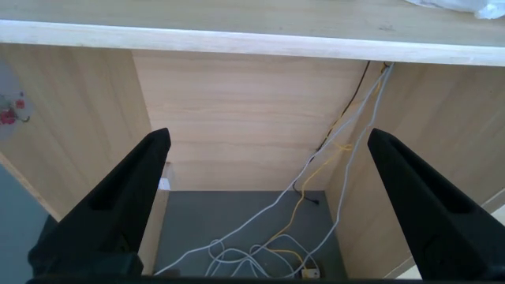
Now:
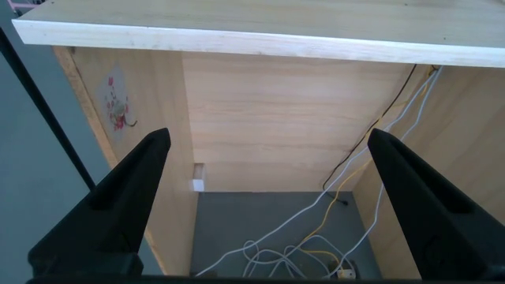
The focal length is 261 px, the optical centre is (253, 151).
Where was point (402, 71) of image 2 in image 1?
[356, 68]
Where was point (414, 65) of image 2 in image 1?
[368, 62]
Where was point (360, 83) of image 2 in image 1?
[316, 80]
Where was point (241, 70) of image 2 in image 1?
[192, 68]
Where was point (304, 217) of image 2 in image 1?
[272, 216]
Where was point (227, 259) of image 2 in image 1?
[191, 257]
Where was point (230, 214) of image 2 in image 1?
[198, 212]
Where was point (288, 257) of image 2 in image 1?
[253, 256]
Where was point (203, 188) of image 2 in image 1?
[168, 187]
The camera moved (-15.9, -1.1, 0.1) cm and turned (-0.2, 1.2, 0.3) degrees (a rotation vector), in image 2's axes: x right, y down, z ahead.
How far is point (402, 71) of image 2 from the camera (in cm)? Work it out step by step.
Same point in image 1: (356, 68)
Lens distortion: small
Corrected for the turn = (356, 68) rotated by (0.2, -1.2, -0.3) degrees = (349, 67)
Disparity in x = 349 - 402 = -53 px
Pixels from centre = 349 - 253 = 96 px
Depth = (focal length * move right - pixels from centre * move ahead) / disparity = (261 * (-15.9) - 96 * 0.1) / (-53) = (-4149.9 - 9.6) / (-53) = -4159.5 / (-53) = 78.5 cm
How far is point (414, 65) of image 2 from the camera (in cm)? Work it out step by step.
Same point in image 1: (368, 62)
Lens distortion: small
Corrected for the turn = (368, 62) rotated by (0.2, -1.2, -0.3) degrees = (361, 61)
Disparity in x = 361 - 414 = -53 px
Pixels from centre = 361 - 253 = 108 px
Depth = (focal length * move right - pixels from centre * move ahead) / disparity = (261 * (-15.9) - 108 * 0.1) / (-53) = (-4149.9 - 10.8) / (-53) = -4160.7 / (-53) = 78.5 cm
